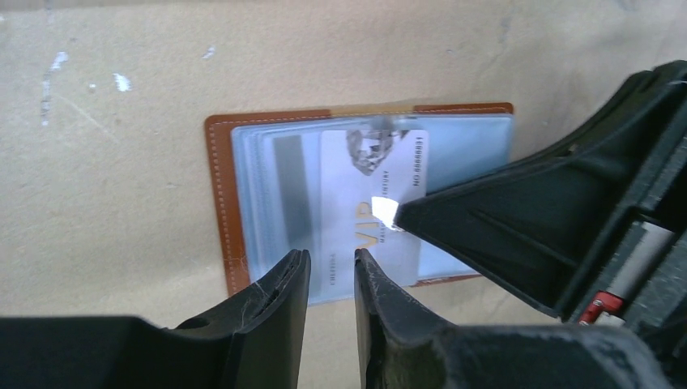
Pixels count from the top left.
What's farther from the viewpoint: the surface at (468, 56) or the surface at (548, 246)? Use a full sentence.
Between the surface at (548, 246) and the surface at (468, 56), the one that lies farther from the camera is the surface at (468, 56).
Measure the straight-line distance from the surface at (321, 127) to the surface at (104, 195). (in centimeters) Roughly is fine. Use a full sentence.
The estimated distance from the surface at (104, 195) to the surface at (321, 127) is 10 cm.
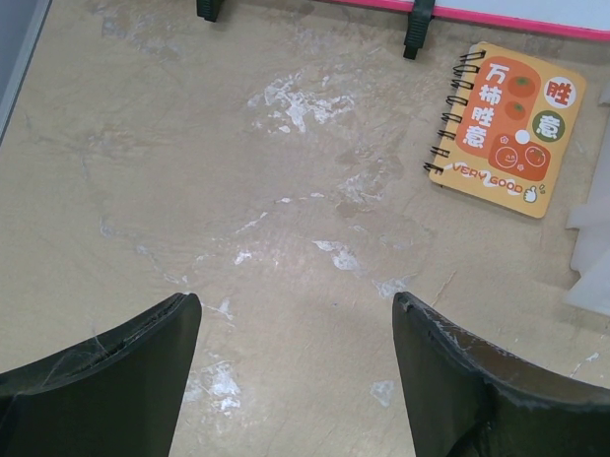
What's farther from the viewpoint: the surface at (242, 60) or the surface at (481, 404)? Use a full sentence.
Between the surface at (481, 404) and the surface at (242, 60), the one that lies farther from the camera is the surface at (242, 60).
Measure the straight-line distance from the surface at (294, 141) to the surface at (33, 186). (in centimeters) Roughly is fine. Use a full sentence.
The estimated distance from the surface at (33, 186) to the surface at (294, 141) is 21 cm.
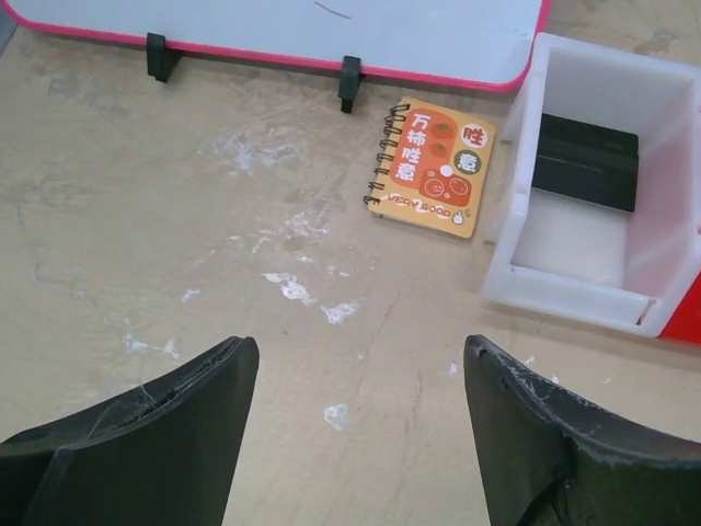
What's farther from the viewpoint: the surface at (138, 418) or the surface at (2, 250)? Use a full sentence.
Between the surface at (2, 250) and the surface at (138, 418), the one that lies farther from the camera is the surface at (2, 250).
Measure the straight-line distance from the surface at (2, 250) to the surface at (138, 418). (in centimeters) Roughly is fine. Use a full sentence.
The estimated distance from the surface at (138, 418) to the surface at (2, 250) is 35 cm.
